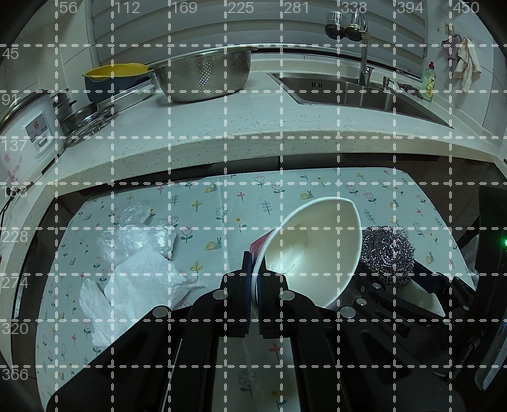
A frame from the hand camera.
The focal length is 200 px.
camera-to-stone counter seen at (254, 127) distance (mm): 262
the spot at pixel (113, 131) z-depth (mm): 345
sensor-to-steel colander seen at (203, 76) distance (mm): 337
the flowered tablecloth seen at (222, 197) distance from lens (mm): 268
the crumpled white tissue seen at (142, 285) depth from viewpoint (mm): 158
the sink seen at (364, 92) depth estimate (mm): 595
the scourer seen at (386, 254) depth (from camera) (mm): 144
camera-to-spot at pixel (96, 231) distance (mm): 243
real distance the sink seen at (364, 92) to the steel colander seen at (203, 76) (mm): 637
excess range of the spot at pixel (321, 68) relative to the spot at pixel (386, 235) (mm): 469
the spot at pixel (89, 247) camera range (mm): 222
